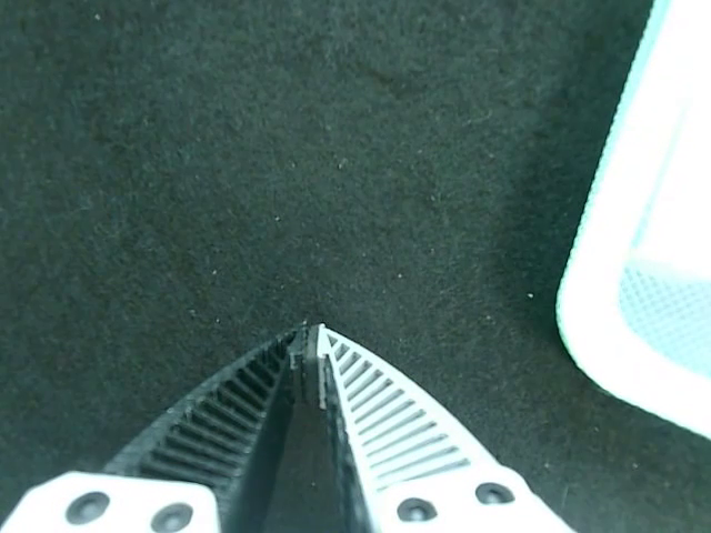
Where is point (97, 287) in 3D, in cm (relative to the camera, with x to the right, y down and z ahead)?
(-8.3, 0.9, 17.1)

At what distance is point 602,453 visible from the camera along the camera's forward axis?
156 mm

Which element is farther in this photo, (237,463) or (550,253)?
(550,253)

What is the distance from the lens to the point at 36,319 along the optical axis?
0.175m

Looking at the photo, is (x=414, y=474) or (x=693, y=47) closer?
(x=414, y=474)

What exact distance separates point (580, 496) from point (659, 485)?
2.4 centimetres

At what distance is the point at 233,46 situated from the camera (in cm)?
15.9

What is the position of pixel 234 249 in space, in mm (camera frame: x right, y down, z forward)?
(-35, -3, 165)

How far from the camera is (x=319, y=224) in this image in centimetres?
16.1

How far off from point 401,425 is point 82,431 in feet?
0.438

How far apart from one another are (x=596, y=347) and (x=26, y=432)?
19.1cm

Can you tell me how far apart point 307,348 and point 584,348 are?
79mm

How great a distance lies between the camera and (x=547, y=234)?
153 mm

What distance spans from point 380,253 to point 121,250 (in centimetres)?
8.7

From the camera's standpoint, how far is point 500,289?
15.6 centimetres

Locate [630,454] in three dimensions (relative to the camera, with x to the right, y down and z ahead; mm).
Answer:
(88, 60, 155)

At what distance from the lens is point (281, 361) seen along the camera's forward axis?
122mm

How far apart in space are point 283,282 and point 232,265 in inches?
0.70

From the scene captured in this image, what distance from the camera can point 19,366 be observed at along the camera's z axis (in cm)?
17.7

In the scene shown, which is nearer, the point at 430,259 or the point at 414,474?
the point at 414,474

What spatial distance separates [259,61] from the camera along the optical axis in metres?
0.158
